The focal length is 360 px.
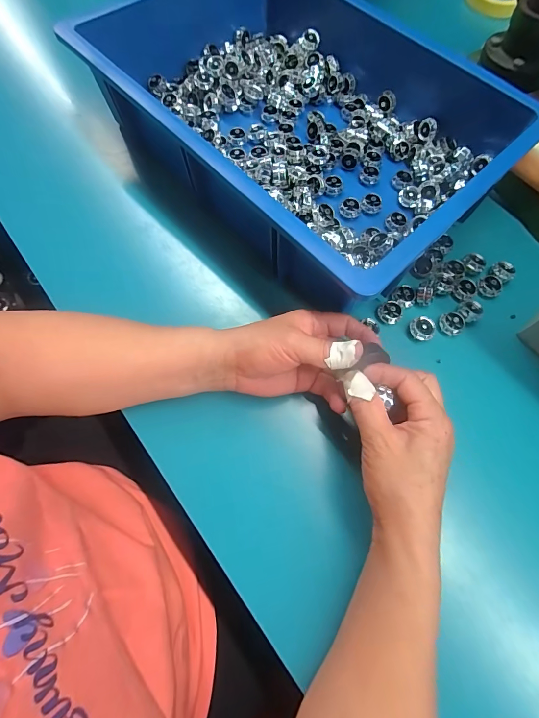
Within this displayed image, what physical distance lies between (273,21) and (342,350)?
51.9 centimetres

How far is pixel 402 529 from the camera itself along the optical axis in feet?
0.782

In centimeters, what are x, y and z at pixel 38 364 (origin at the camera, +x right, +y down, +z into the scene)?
(-17.6, 0.1, 28.8)

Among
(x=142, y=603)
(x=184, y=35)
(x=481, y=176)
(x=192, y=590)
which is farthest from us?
(x=184, y=35)

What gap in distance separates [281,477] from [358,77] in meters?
0.523

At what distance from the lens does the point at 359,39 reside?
409 millimetres

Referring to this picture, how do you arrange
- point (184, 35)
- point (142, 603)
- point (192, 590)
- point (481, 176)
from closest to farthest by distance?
point (481, 176), point (142, 603), point (192, 590), point (184, 35)

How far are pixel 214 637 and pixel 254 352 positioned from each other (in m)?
0.333

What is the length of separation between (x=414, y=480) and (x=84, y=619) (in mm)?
226

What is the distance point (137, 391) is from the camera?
312 millimetres

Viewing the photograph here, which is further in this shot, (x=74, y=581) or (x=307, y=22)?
(x=307, y=22)

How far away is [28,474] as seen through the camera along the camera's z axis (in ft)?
0.932

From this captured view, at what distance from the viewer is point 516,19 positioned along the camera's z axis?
404 millimetres

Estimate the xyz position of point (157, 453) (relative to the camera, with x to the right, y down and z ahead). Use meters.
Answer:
(-0.096, 0.078, 0.332)

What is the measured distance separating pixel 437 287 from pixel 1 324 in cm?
40.7

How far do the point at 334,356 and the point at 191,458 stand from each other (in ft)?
0.523

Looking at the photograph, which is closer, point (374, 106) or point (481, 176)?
point (481, 176)

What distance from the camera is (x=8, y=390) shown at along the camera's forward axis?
0.960ft

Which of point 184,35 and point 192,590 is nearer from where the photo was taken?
point 192,590

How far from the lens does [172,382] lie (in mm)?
308

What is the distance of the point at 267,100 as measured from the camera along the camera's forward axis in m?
0.445

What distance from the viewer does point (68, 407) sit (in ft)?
1.050

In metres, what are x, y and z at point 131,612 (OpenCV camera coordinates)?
(-0.108, 0.199, 0.322)
